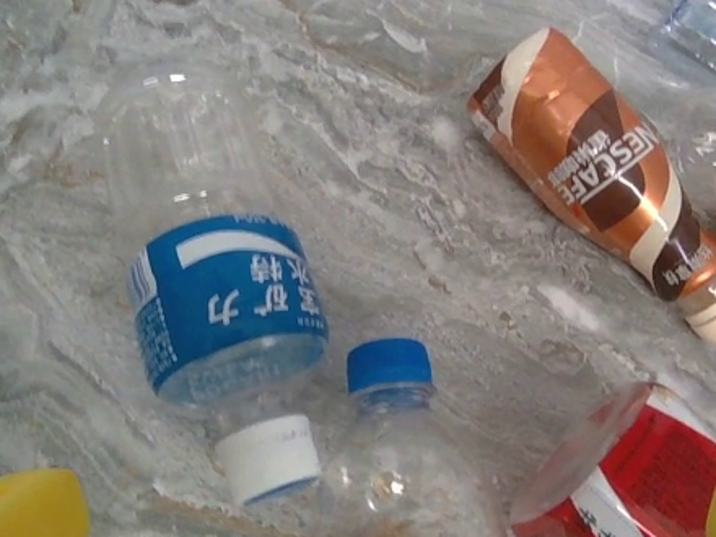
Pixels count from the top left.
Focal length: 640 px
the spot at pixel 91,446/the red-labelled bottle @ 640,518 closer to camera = red-labelled bottle @ 640,518
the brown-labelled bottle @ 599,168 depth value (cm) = 27.4
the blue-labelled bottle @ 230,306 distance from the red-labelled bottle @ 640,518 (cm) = 14.0
